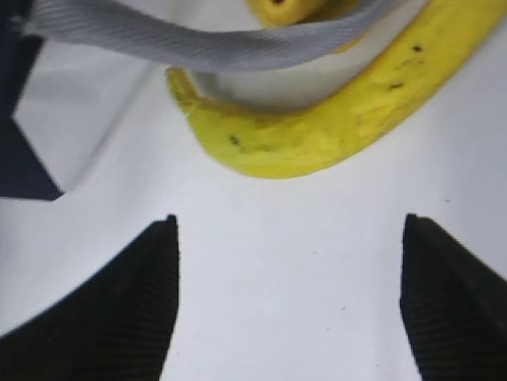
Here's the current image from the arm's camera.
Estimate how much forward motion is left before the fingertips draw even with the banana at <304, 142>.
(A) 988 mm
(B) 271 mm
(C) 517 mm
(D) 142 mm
(D)
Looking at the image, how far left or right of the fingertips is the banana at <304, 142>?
12 mm to the right
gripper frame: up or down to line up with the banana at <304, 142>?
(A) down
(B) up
(A)
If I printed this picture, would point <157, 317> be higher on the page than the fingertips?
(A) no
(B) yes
(A)
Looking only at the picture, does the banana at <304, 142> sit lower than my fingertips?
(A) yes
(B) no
(B)
